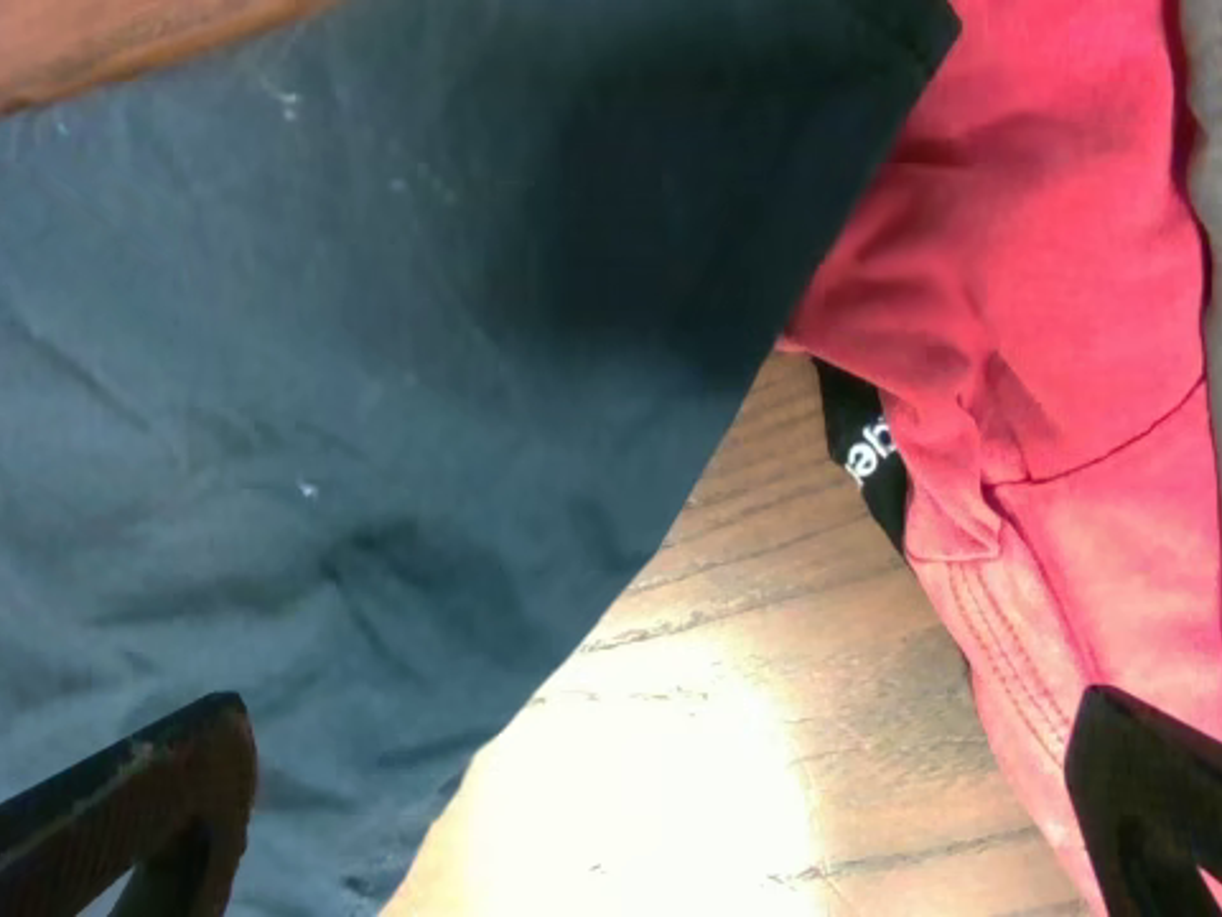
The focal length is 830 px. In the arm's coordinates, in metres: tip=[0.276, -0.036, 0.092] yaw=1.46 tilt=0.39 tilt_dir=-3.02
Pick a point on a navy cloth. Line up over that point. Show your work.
Navy cloth: pixel (319, 309)
Going straight down, the gripper lands at: (695, 578)
Offset right in the picture ≈ -0.093 m
Offset up in the picture ≈ 0.064 m
Picture right, in the arm's axes = (cos(yaw), sin(yaw)) = (cos(1.46), sin(1.46)) = (0.111, 0.994)
Picture up, in the arm's axes = (-sin(yaw), cos(yaw)) = (-0.994, 0.111)
Move = offset right × picture right + offset up × picture up = -0.093 × (0.111, 0.994) + 0.064 × (-0.994, 0.111) = (-0.074, -0.085) m
New position = tip + move = (0.276, -0.036) + (-0.074, -0.085) = (0.202, -0.121) m
Distance to move = √((-0.074)² + (-0.085)²) = 0.113 m
Lined up to begin with (within 0.02 m)? 0.113 ≥ 0.02, so no
